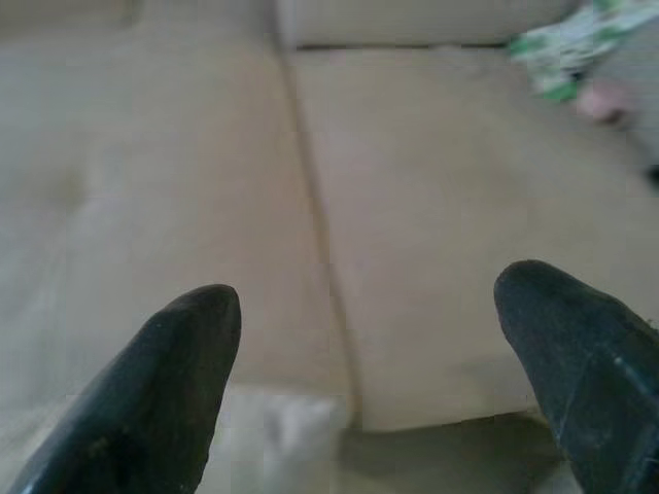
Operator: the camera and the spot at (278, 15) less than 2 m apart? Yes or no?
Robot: yes
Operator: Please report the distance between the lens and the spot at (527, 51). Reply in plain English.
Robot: The depth of the spot at (527, 51) is 83.8 cm.
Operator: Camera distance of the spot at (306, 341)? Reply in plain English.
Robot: Seen from the camera, the spot at (306, 341) lies at a depth of 44.9 cm.
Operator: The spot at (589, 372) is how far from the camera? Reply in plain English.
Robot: Looking through the camera, the spot at (589, 372) is about 6.9 cm away.
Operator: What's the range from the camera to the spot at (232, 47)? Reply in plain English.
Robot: Looking through the camera, the spot at (232, 47) is about 82.4 cm away.
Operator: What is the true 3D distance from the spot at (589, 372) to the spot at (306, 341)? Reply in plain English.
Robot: Straight-line distance, the spot at (589, 372) to the spot at (306, 341): 39.4 cm.
